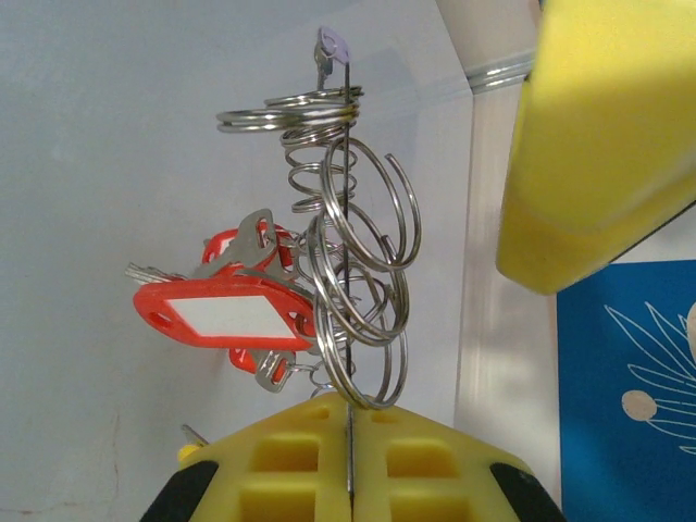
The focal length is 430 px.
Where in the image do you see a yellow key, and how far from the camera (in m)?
(190,440), 0.222 m

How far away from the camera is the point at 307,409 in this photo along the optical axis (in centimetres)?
8.2

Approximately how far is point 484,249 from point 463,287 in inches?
3.02

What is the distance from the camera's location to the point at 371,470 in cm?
6.2

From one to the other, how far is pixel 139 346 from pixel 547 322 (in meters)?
0.562

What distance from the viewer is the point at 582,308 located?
0.593m

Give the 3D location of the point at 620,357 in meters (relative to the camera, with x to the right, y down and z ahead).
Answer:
(0.356, 0.125, 0.548)

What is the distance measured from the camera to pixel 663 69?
0.177 feet

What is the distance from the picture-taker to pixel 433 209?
567mm

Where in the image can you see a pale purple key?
[332,49]

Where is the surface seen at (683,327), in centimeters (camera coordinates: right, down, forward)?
(42.2, 8.4, 52.9)

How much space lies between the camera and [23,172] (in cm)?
16.7

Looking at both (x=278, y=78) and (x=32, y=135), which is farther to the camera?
(x=278, y=78)

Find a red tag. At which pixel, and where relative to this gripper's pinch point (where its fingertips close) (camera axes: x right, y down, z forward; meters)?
(223, 315), offset (-0.040, -0.016, 0.039)

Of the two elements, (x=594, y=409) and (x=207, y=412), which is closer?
(x=207, y=412)

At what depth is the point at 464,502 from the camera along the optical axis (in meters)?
0.059

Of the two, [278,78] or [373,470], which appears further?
[278,78]

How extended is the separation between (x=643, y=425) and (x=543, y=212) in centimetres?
58.4

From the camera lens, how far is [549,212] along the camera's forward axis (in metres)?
0.071

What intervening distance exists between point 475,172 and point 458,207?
0.453 ft
